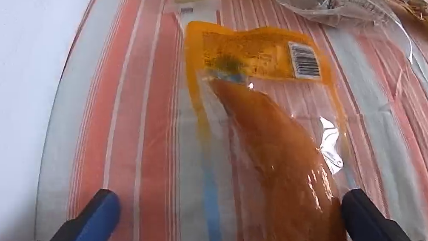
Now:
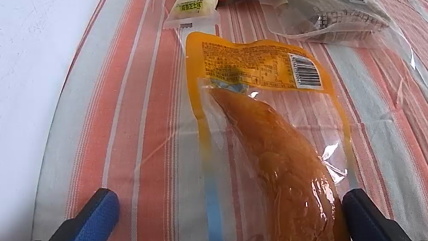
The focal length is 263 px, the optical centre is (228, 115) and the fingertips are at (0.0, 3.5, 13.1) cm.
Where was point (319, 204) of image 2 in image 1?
[315, 195]
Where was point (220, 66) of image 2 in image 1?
[219, 56]
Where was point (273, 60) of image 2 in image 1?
[272, 48]
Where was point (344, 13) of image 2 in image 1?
[346, 1]
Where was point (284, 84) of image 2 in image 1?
[283, 73]
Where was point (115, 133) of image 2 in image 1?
[116, 119]
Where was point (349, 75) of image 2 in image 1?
[348, 64]
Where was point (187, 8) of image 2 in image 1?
out of view
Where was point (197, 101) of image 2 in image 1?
[196, 92]
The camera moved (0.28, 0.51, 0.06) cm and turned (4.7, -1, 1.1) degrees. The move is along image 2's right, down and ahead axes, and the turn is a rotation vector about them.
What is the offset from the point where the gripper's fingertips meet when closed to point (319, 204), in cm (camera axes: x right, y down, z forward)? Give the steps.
Match in image 1: (315, 195)
Lens distortion: significant, but it mostly cancels in the depth
With the camera's turn undone = (315, 195) rotated by (-4.7, 1, -1.1) degrees = (325, 218)
Shift in y = 218 - 204 = 14 px
Pixels from centre = 218 - 115 = 103 px
Depth = (focal length · move down - pixels from centre · move ahead) / shift = (263 · 0.51 - 103 · 0.06) / 14 = (134.13 - 6.18) / 14 = 127.95 / 14 = 9.1 cm
Right of the camera ≈ 3.4 cm
Down from the camera ≈ 3.4 cm
From the fingertips = (right, down, depth) - fingertips = (3.4, 3.4, 9.1) - (0.0, 3.5, 13.1) = (3.4, -0.1, -4.0) cm
Between the fingers? maybe
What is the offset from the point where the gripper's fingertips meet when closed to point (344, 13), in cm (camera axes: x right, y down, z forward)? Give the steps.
Match in image 1: (346, 1)
Lens distortion: too large to triangulate
Estimated depth ≈ 19.0 cm
Right of the camera ≈ 9.6 cm
Down from the camera ≈ -8.4 cm
From the fingertips = (right, down, depth) - fingertips = (9.6, -8.4, 19.0) - (0.0, 3.5, 13.1) = (9.6, -11.9, 5.9) cm
Between the fingers? no
